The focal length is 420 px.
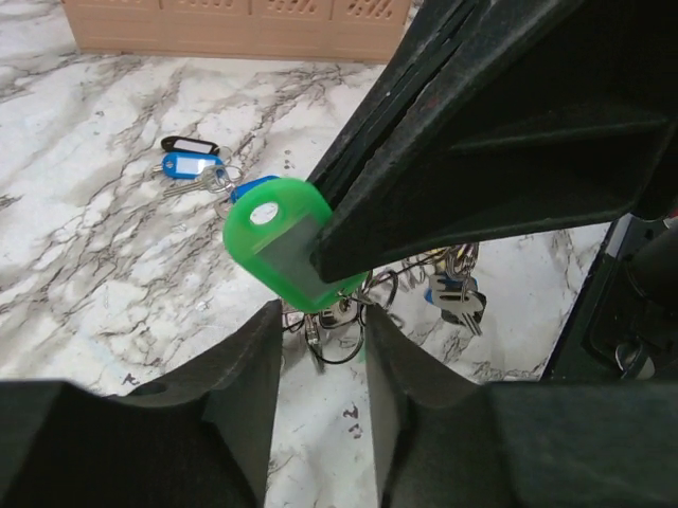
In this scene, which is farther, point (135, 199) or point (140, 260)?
point (135, 199)

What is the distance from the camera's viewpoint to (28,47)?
15.40 inches

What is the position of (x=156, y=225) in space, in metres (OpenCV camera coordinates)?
(-0.139, -0.025, 0.309)

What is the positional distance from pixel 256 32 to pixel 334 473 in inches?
15.91

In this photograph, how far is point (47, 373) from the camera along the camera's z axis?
0.796 ft

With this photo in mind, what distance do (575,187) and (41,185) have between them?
0.36 m

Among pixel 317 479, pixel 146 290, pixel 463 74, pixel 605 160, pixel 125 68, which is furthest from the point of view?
pixel 125 68

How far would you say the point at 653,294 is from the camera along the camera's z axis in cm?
33.5

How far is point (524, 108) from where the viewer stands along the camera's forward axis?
0.09 metres

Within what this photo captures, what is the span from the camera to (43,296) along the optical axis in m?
0.27

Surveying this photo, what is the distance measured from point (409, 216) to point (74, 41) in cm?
47.0

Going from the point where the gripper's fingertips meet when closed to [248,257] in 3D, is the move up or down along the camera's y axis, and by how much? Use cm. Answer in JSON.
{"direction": "up", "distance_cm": 1.9}

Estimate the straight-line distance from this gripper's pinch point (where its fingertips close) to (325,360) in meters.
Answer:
0.14

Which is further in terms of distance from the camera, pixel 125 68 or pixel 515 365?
pixel 125 68

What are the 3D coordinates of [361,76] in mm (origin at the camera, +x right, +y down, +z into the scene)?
(21, -202, 457)

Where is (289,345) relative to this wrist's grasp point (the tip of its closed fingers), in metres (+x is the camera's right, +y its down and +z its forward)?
(-0.029, 0.039, 0.129)

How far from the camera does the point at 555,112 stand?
89mm

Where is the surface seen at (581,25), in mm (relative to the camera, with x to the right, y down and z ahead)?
(46, -45, 79)

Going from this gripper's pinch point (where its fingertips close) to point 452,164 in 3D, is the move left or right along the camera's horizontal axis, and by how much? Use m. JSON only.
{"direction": "right", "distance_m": 0.030}

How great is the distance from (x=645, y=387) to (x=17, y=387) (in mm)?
51

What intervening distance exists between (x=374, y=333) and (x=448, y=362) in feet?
0.64

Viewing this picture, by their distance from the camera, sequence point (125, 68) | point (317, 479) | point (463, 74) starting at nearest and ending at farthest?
point (463, 74) → point (317, 479) → point (125, 68)

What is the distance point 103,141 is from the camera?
1.131 ft

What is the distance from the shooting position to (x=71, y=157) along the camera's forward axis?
0.33 metres

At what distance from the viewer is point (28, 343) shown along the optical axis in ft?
0.82

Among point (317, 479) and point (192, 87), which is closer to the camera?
point (317, 479)

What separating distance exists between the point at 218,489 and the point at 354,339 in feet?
0.72
